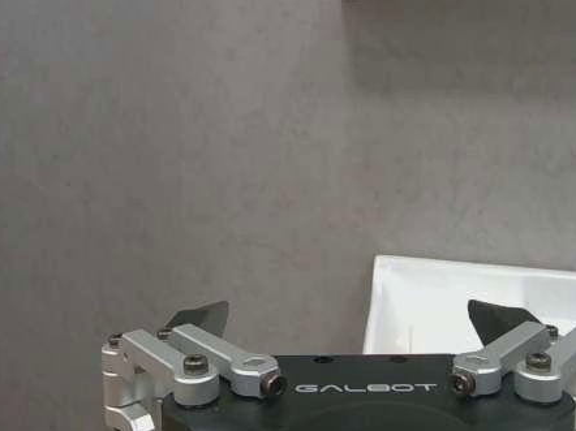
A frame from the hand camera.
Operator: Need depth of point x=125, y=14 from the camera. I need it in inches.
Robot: 29.5
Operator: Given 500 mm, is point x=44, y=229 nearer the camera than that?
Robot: no
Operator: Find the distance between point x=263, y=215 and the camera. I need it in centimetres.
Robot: 78.7
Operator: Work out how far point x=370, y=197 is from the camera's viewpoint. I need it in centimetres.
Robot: 74.6
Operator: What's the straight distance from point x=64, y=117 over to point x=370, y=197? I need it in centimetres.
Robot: 48.5
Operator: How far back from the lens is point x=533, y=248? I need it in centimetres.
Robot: 71.9
